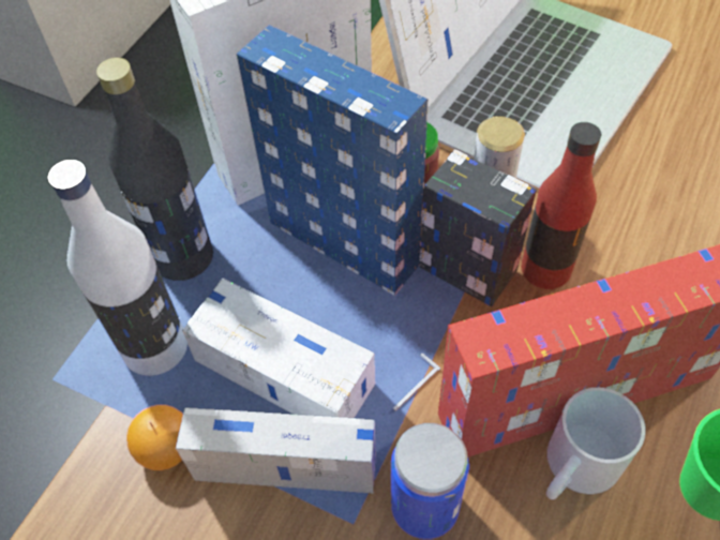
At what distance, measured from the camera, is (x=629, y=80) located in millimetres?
1112

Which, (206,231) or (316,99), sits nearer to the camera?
(316,99)

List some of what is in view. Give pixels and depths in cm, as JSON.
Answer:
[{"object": "box", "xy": [474, 226], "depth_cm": 83.6}, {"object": "mug", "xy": [599, 436], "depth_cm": 83.7}, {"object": "bottle", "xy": [563, 211], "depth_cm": 82.6}]

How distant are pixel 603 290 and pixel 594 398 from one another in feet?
0.43

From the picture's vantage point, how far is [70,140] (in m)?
1.92

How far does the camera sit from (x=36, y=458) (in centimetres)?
147.9

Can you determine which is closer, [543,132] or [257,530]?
[257,530]

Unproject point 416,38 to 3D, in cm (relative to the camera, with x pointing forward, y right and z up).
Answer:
(100.9, 7.1, 29.1)

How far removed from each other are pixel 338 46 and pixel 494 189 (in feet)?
0.82

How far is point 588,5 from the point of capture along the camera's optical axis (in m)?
1.22

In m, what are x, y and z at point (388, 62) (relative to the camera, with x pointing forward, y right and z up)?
(1.166, 0.041, 0.301)

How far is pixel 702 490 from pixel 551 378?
0.493 feet

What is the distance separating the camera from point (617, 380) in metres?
0.79

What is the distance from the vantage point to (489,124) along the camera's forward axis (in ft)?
2.98

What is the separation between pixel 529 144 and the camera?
105.4 centimetres

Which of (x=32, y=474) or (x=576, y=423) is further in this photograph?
(x=32, y=474)

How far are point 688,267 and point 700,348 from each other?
0.10 metres

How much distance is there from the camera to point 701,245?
0.97 metres
